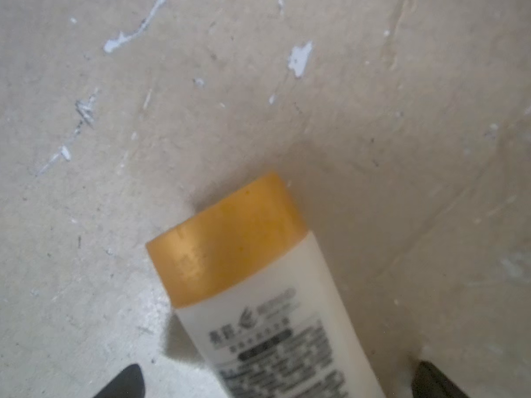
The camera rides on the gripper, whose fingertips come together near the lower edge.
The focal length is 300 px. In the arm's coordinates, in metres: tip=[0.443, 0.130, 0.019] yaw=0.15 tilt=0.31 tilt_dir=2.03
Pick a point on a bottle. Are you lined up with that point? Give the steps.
Bottle: at (241, 267)
Spot straight below the gripper: (277, 381)
Error right in the picture ≈ -0.007 m
Error up in the picture ≈ 0.041 m
Picture right, in the arm's axes = (cos(yaw), sin(yaw)) = (cos(0.15), sin(0.15)) = (0.989, 0.149)
Picture up, in the arm's axes = (-sin(yaw), cos(yaw)) = (-0.149, 0.989)
Move = error right * picture right + error up * picture up = -0.007 * (0.989, 0.149) + 0.041 * (-0.149, 0.989) = (-0.013, 0.040) m
Goal = tip + move = (0.443, 0.130) + (-0.013, 0.040) = (0.430, 0.170) m
Length of the move = sqrt((-0.013)^2 + 0.040^2) = 0.042 m
Lined up (within 0.02 m)? 0.042 >= 0.02, so no
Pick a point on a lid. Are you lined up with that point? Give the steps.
Lid: at (215, 249)
Spot straight below the gripper: (277, 381)
Error right in the picture ≈ -0.013 m
Error up in the picture ≈ 0.045 m
Picture right, in the arm's axes = (cos(yaw), sin(yaw)) = (cos(0.15), sin(0.15)) = (0.989, 0.149)
Picture up, in the arm's axes = (-sin(yaw), cos(yaw)) = (-0.149, 0.989)
Move = error right * picture right + error up * picture up = -0.013 * (0.989, 0.149) + 0.045 * (-0.149, 0.989) = (-0.020, 0.043) m
Goal = tip + move = (0.443, 0.130) + (-0.020, 0.043) = (0.423, 0.173) m
Length of the move = sqrt((-0.020)^2 + 0.043^2) = 0.047 m
Lined up (within 0.02 m)? 0.047 >= 0.02, so no
